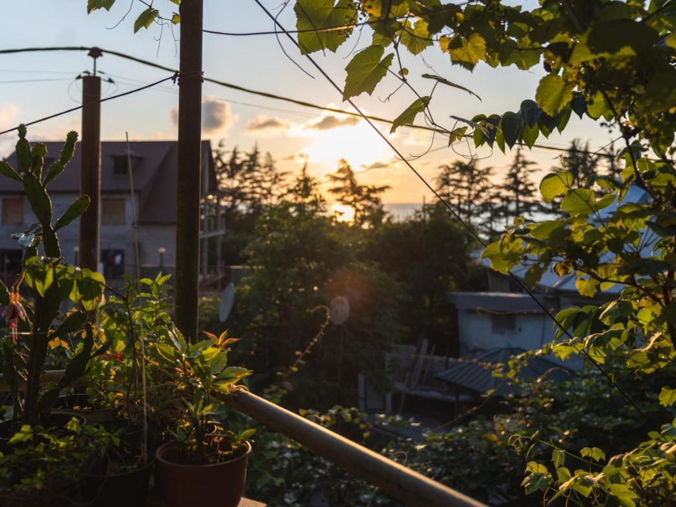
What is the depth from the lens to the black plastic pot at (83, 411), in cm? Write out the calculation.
Edges: (57, 399), (114, 418)
Physical span parallel to the image plane ≈ 18.1 cm
Span in pixels = √((114 - 57)² + (418 - 399)²) = 60 px
Focal length ≈ 580 px
Distance = focal length · physical span / span in pixels = 580 · 18.1 / 60 = 175.0 cm
